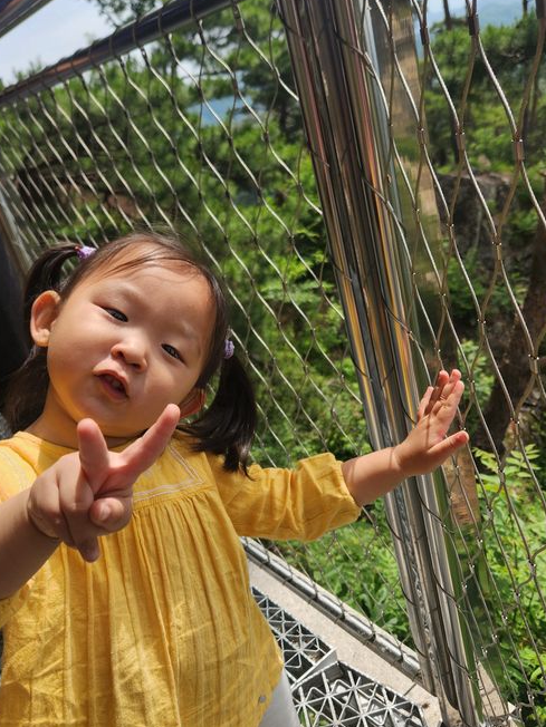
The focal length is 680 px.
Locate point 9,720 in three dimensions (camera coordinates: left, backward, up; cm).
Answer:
(31, -79, -43)

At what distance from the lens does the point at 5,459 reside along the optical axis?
2.68 ft

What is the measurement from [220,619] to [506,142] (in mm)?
7118

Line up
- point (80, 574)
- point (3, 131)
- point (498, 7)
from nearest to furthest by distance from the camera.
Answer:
point (80, 574) < point (3, 131) < point (498, 7)

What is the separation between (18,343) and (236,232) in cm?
195

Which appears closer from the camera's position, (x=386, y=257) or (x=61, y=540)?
(x=61, y=540)

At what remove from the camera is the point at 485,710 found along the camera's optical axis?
4.01 feet

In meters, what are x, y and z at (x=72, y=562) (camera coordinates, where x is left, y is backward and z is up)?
(0.25, -0.82, -0.24)

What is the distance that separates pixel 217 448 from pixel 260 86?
6.67 meters

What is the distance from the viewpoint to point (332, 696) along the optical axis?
1366mm

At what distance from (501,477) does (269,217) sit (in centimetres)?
326

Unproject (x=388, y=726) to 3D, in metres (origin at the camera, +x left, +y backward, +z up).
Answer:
(-0.22, -1.30, -0.70)

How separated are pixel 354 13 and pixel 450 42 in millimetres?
5803

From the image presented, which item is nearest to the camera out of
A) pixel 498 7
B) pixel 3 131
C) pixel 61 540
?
pixel 61 540

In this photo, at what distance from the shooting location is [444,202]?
90 centimetres

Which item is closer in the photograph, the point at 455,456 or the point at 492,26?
the point at 455,456

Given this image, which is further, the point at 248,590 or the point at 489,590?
the point at 489,590

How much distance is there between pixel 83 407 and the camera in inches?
31.4

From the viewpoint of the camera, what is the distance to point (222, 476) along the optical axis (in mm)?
1005

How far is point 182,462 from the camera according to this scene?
38.0 inches

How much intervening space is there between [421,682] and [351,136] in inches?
42.4

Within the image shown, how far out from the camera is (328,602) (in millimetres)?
1572

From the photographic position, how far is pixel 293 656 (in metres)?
1.45
